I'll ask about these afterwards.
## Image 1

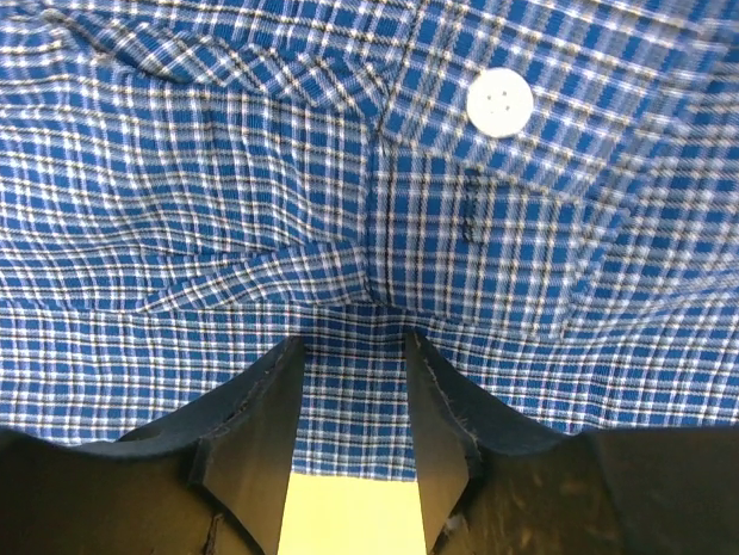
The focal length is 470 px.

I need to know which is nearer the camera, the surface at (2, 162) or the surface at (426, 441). The surface at (426, 441)
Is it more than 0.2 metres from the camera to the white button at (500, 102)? No
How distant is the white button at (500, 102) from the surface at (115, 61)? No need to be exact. 0.11 metres
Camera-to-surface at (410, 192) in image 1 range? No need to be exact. 0.14 metres
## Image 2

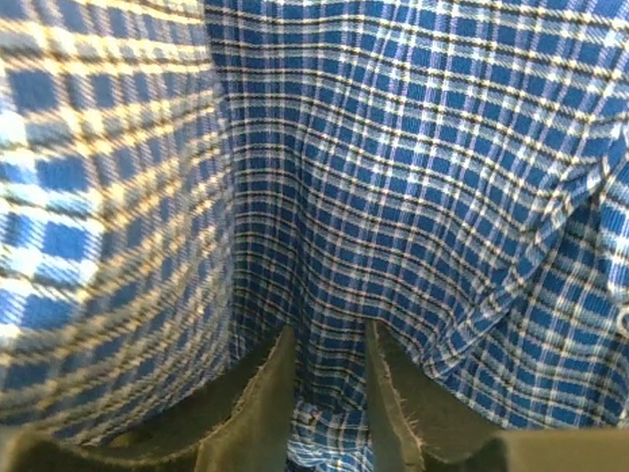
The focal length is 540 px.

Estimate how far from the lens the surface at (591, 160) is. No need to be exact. 0.10 metres
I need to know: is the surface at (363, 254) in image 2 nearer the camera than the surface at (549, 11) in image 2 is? No
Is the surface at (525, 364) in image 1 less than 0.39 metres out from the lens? Yes
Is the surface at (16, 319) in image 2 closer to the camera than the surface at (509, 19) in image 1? Yes
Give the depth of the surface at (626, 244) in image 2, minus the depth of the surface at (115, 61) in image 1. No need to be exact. -0.04 metres
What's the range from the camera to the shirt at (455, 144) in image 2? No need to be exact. 0.11 metres
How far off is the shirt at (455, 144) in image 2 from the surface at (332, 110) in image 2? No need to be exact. 0.03 metres
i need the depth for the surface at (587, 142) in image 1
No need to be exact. 0.13 metres
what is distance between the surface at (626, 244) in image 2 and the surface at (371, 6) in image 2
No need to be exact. 0.07 metres
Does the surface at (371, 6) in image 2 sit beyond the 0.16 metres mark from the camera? No
